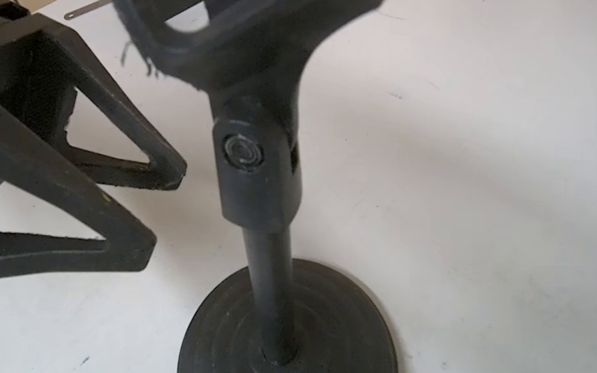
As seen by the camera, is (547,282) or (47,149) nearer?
(47,149)

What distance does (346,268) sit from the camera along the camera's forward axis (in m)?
0.261

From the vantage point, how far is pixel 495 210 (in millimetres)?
282

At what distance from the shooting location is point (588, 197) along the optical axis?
28.3 cm

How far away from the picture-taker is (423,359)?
22.7cm

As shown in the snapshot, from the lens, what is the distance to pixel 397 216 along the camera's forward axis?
0.283 meters

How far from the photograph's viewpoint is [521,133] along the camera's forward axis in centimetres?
32.0

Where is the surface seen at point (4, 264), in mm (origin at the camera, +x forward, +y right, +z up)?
(131, -98, -24)

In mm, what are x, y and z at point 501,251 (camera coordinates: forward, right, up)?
(263, 111, -34)

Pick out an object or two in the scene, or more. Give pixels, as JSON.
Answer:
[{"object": "hinged open-frame clip", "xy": [259, 76]}]

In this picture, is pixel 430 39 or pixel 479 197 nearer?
pixel 479 197

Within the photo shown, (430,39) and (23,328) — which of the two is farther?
(430,39)

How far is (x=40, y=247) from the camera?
136 mm

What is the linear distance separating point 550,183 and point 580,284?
0.214 feet

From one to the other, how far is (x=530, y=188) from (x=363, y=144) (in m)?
0.104

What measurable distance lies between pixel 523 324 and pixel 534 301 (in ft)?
0.048

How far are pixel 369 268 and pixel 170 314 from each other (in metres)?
0.120

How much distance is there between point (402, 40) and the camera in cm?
40.2
